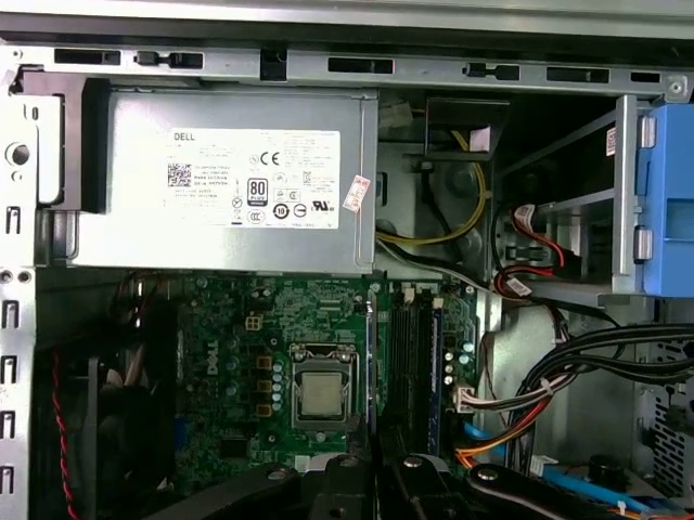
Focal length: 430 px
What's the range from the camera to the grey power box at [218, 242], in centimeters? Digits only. 18.7
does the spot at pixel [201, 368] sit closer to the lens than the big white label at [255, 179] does nope
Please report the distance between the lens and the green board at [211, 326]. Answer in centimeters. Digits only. 32.9
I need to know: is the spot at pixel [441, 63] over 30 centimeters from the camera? nope
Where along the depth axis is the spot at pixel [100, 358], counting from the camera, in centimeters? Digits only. 18.8
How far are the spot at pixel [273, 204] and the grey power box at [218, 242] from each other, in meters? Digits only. 0.029
